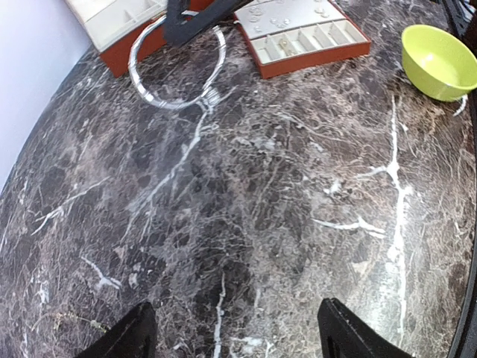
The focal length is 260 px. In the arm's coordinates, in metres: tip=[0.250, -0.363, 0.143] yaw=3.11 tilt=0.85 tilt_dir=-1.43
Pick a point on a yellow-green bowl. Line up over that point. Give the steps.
Yellow-green bowl: pixel (436, 83)
Where the gripper would land: (265, 299)
Offset right in the image ≈ 0.209 m
Offset up in the image ≈ 0.189 m
Image right, in the arm's axes = (cos(yaw), sin(yaw)) = (cos(3.11), sin(3.11)) = (-1.000, 0.032)
Image up, in the arm's axes = (-sin(yaw), cos(yaw)) = (-0.032, -1.000)
Move = offset right × image right + offset up × image up = 0.209 × (-1.000, 0.032) + 0.189 × (-0.032, -1.000) = (-0.215, -0.182) m
Target = tip + move = (0.250, -0.363) + (-0.215, -0.182) = (0.035, -0.545) m
Length of the move = √((-0.215)² + (-0.182)²) = 0.282 m
Already lined up (within 0.02 m)? 0.282 ≥ 0.02, so no
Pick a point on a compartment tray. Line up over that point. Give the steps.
Compartment tray: pixel (320, 58)
Where the gripper would land: (265, 299)
Offset right in the image ≈ 0.091 m
Offset up in the image ≈ 0.267 m
Image right, in the arm's axes = (cos(yaw), sin(yaw)) = (cos(3.11), sin(3.11)) = (-1.000, 0.032)
Image up, in the arm's axes = (-sin(yaw), cos(yaw)) = (-0.032, -1.000)
Move = offset right × image right + offset up × image up = 0.091 × (-1.000, 0.032) + 0.267 × (-0.032, -1.000) = (-0.100, -0.264) m
Target = tip + move = (0.250, -0.363) + (-0.100, -0.264) = (0.150, -0.627) m
Length of the move = √((-0.100)² + (-0.264)²) = 0.282 m
Already lined up (within 0.02 m)? 0.282 ≥ 0.02, so no
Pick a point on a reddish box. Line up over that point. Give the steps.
Reddish box: pixel (119, 56)
Where the gripper would land: (265, 299)
Offset right in the image ≈ -0.202 m
Offset up in the image ≈ 0.334 m
Image right, in the arm's axes = (cos(yaw), sin(yaw)) = (cos(3.11), sin(3.11)) = (-1.000, 0.032)
Image up, in the arm's axes = (-sin(yaw), cos(yaw)) = (-0.032, -1.000)
Move = offset right × image right + offset up × image up = -0.202 × (-1.000, 0.032) + 0.334 × (-0.032, -1.000) = (0.191, -0.340) m
Target = tip + move = (0.250, -0.363) + (0.191, -0.340) = (0.441, -0.703) m
Length of the move = √(0.191² + (-0.340)²) = 0.390 m
Already lined up (within 0.02 m)? 0.390 ≥ 0.02, so no
